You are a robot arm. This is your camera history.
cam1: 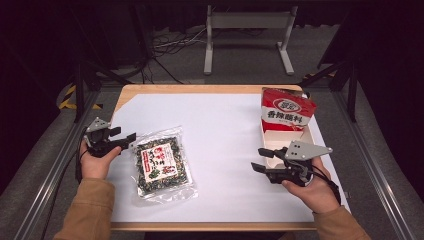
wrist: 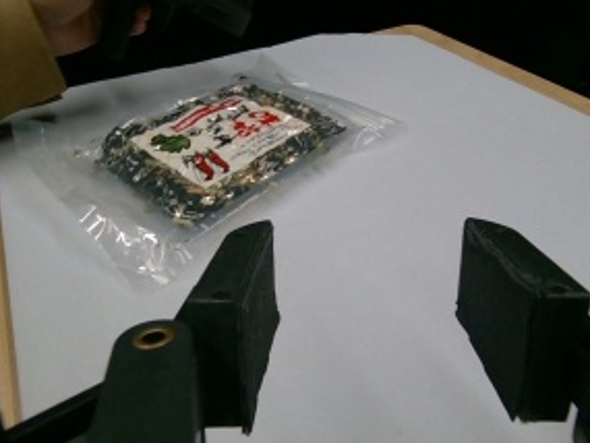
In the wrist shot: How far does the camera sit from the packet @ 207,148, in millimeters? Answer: 379 millimetres
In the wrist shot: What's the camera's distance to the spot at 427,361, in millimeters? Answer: 235 millimetres
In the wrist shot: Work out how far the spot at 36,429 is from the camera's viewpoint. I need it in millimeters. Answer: 62 millimetres
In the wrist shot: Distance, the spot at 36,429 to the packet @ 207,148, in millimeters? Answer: 331 millimetres
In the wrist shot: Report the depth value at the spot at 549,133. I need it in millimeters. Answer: 399 millimetres
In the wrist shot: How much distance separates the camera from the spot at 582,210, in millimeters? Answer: 318 millimetres
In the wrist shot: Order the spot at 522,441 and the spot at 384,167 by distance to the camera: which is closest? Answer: the spot at 522,441
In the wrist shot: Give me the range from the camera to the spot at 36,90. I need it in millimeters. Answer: 405 millimetres
